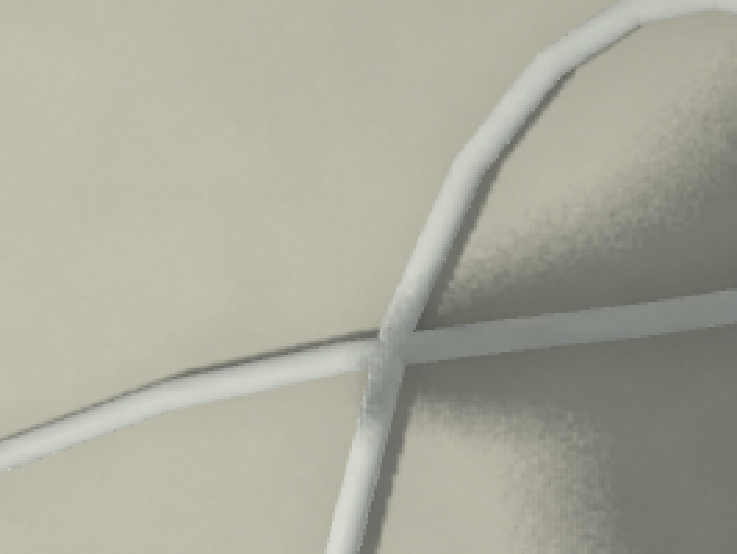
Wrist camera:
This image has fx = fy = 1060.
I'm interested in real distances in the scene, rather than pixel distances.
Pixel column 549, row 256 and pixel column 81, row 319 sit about 8.5 cm from each other.
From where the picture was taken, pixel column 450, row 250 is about 19.3 cm away.
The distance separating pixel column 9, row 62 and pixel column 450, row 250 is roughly 9.2 cm.
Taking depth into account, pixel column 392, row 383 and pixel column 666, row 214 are 5.4 cm apart.
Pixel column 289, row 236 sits 19.4 cm from the camera.
